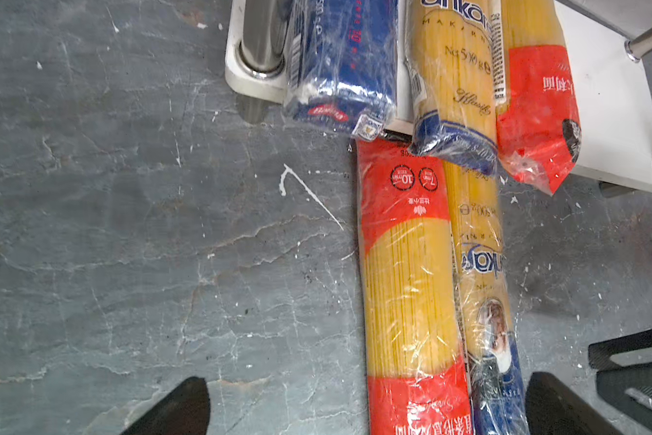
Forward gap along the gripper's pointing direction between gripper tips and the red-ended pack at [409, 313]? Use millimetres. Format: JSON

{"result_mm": 129}

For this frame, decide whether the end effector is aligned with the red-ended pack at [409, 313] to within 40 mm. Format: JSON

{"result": false}

